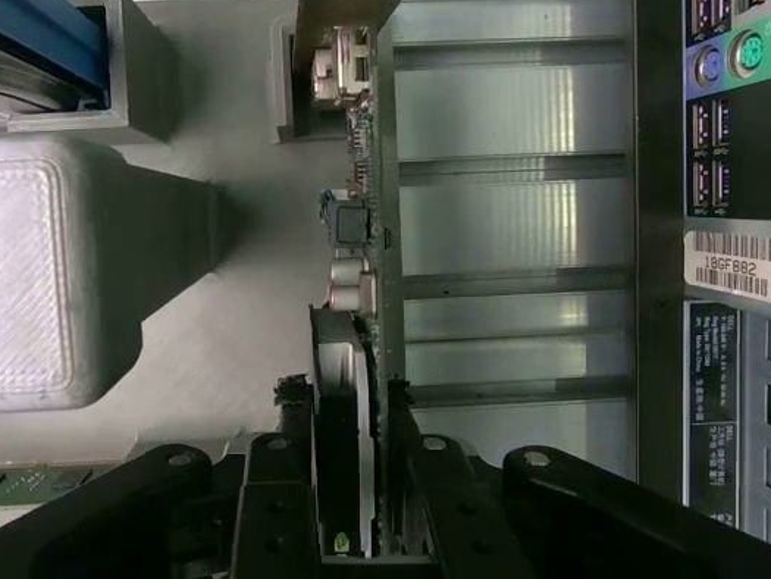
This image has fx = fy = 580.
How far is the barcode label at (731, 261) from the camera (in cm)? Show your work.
Real size ≈ 1.7 cm
Edges: (730, 292), (733, 234)
Size in the image = sqrt((733 - 730)^2 + (292 - 234)^2) = 58 px
Depth = focal length * real size / size in the image = 580 * 1.7 / 58 = 17.0 cm
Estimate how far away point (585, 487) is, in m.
0.092
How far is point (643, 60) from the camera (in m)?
0.181
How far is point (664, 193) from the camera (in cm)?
18.4
